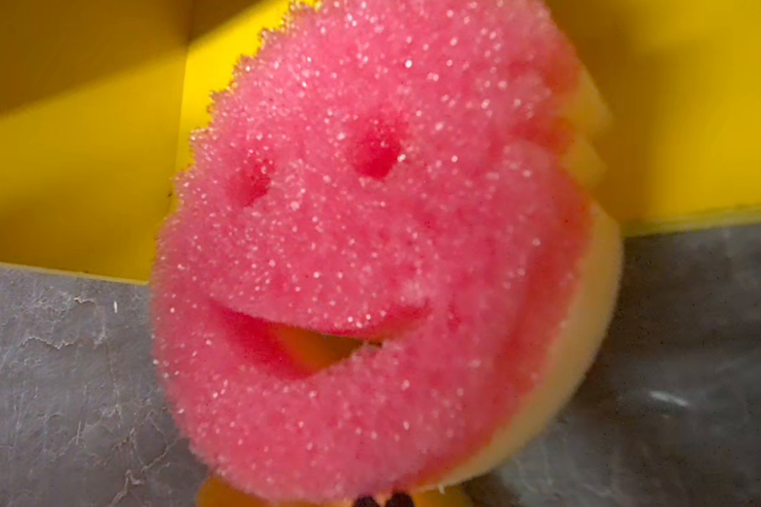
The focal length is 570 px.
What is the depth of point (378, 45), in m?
0.11
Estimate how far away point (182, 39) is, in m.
0.25
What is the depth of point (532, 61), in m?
0.10
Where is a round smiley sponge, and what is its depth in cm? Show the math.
Location: (392, 252)
Endpoints: (237, 486), (546, 9)
Size in pixels = √((546 − 237)² + (486 − 9)²) = 568 px
True size ≈ 10.0 cm
Distance = focal length × true size ÷ size in pixels = 570 × 10.0 ÷ 568 = 10.0 cm
